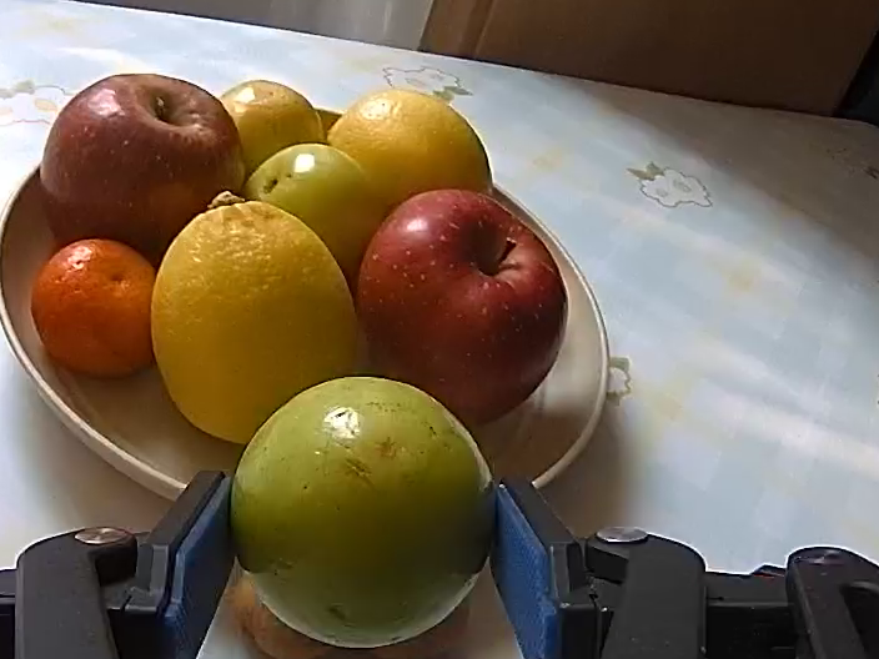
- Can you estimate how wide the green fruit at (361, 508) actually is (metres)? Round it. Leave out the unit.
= 0.04
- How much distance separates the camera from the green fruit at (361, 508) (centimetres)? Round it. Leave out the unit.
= 13
